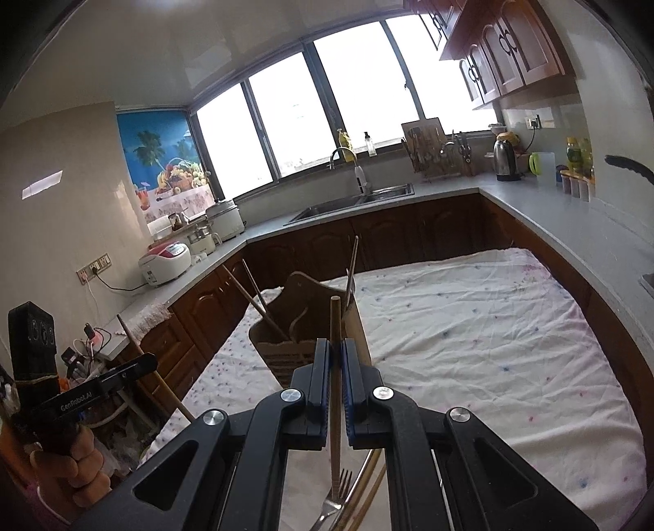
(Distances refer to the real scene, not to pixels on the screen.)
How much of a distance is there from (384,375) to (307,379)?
321 mm

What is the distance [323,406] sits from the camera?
2.82 inches

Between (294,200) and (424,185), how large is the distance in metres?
1.082

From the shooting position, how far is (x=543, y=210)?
22.92 inches

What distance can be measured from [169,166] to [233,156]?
633mm

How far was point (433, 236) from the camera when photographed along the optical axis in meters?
1.265

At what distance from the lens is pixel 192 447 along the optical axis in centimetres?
4.8

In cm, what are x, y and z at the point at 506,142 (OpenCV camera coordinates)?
(89.2, -70.2, 91.5)

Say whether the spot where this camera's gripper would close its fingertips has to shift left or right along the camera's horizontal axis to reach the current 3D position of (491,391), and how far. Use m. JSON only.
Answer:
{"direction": "right", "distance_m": 0.217}

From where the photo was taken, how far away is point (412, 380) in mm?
342

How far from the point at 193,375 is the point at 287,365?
992 mm

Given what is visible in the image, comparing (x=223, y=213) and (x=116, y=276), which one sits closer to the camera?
(x=116, y=276)

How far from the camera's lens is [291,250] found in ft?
5.036

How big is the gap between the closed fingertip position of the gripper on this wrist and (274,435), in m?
0.075

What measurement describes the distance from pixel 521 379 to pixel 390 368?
21.1cm

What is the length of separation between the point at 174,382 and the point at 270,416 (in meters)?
1.208

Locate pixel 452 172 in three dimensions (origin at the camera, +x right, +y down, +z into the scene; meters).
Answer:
(0.777, -0.693, 1.390)

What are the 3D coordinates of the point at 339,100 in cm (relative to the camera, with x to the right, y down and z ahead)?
(6.2, -142.6, 163.5)

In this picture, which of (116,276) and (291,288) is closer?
(291,288)

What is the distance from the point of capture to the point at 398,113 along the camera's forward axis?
1580 millimetres

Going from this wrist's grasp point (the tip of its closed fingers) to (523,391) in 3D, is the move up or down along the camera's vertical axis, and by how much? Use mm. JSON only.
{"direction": "down", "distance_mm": 114}

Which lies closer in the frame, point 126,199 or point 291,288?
point 291,288

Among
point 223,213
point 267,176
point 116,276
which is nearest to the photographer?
point 116,276

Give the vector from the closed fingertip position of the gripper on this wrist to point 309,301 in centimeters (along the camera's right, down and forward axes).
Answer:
(-3.4, -0.5, 23.4)

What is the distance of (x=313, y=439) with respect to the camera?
0.062 metres

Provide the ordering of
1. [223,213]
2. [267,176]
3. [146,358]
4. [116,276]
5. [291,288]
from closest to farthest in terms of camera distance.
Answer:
[146,358] → [291,288] → [116,276] → [223,213] → [267,176]

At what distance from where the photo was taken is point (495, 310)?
1.298ft
